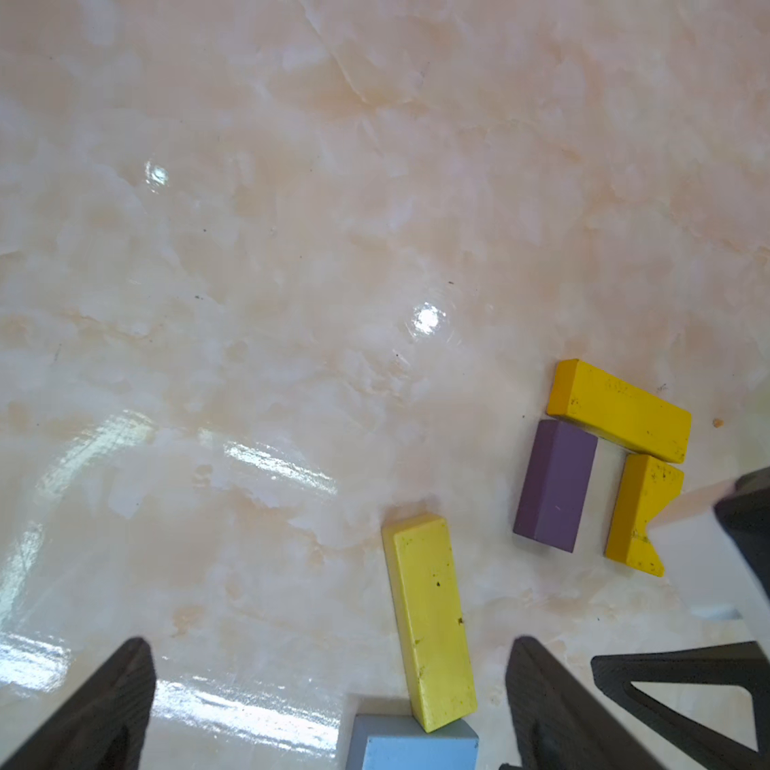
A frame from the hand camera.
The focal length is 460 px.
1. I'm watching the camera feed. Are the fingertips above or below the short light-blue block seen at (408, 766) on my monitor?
Above
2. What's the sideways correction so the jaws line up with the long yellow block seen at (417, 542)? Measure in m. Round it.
Right by 0.04 meters
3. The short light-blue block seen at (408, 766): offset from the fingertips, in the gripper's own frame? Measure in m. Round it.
Right by 0.03 meters; down by 0.14 meters; forward by 0.05 meters
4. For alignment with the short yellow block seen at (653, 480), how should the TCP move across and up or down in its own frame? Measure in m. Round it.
Right by 0.18 meters; down by 0.07 meters
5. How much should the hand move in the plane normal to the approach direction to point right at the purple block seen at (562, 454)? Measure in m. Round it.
Right by 0.12 meters; down by 0.04 meters
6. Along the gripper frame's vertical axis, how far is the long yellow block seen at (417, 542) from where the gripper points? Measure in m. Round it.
Down by 0.06 meters
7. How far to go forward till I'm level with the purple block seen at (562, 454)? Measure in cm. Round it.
14 centimeters
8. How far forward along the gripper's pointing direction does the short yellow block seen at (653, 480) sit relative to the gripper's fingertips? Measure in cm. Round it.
15 centimeters
